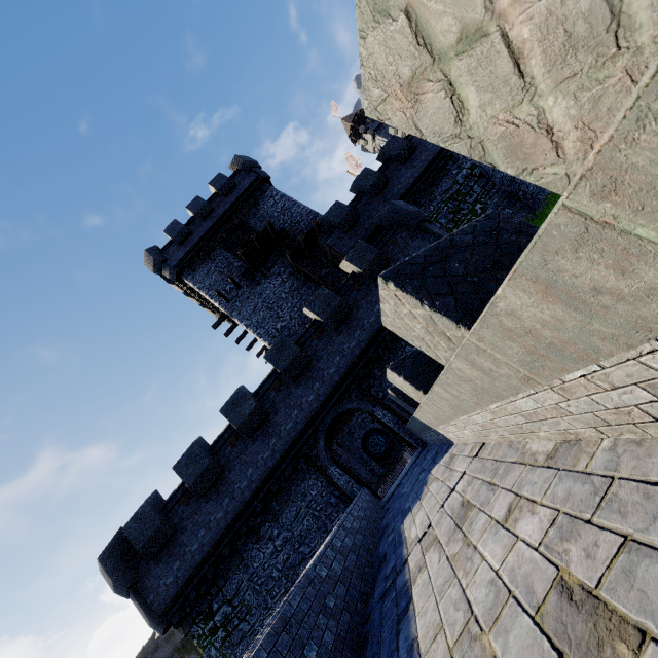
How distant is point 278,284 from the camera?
22.5m

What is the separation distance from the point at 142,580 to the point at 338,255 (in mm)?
17879

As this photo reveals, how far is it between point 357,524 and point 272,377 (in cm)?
793

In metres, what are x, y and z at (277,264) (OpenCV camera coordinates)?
(-3.64, -4.51, 23.09)

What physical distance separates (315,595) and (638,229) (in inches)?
202

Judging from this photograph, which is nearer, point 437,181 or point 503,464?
point 503,464

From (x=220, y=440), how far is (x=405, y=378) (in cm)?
1090

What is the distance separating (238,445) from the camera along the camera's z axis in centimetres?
1434

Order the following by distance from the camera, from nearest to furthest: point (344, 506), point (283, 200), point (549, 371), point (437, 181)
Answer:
point (549, 371), point (344, 506), point (437, 181), point (283, 200)

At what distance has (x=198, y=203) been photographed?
82.0ft

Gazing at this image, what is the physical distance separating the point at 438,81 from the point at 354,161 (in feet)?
149

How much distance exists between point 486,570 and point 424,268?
2437mm

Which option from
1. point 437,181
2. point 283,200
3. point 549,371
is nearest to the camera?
point 549,371

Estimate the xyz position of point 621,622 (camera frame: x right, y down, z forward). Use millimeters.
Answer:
(1136, 1140, 1277)

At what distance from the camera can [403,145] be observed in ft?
68.7

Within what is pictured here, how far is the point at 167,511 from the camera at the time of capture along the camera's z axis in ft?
45.5

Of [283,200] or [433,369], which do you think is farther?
[283,200]

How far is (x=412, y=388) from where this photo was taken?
6.71 m

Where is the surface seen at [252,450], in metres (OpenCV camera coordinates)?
(-3.30, 5.24, 14.16)

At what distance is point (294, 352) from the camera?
14727mm

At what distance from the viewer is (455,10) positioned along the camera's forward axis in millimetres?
1007

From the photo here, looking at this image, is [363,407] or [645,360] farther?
[363,407]

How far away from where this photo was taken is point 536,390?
7.27ft
